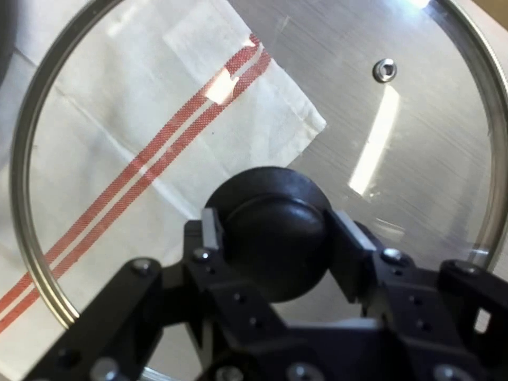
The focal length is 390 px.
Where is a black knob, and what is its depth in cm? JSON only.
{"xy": [274, 249], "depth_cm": 14.9}
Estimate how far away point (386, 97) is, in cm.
30.6
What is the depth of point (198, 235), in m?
0.146
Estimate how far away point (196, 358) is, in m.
0.396
